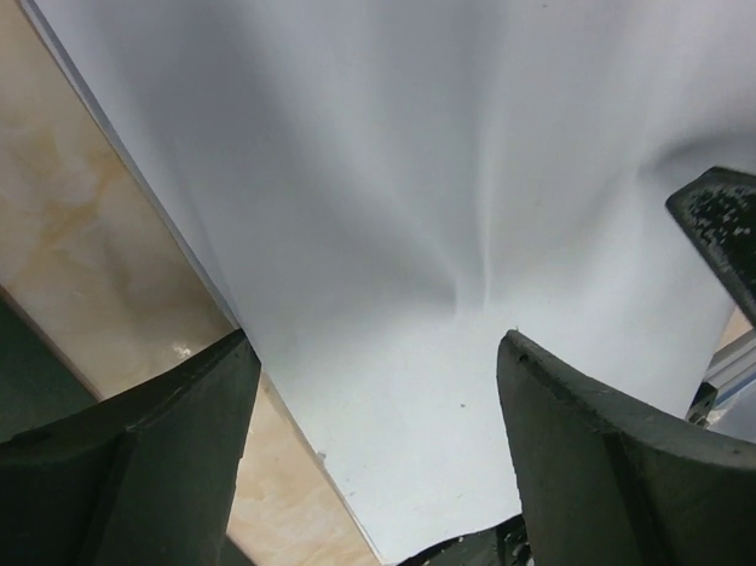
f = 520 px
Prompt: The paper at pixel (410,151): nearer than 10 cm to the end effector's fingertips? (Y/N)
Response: Y

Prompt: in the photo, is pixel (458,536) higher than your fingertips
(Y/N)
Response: N

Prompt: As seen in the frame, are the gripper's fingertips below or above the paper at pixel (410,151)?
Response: below

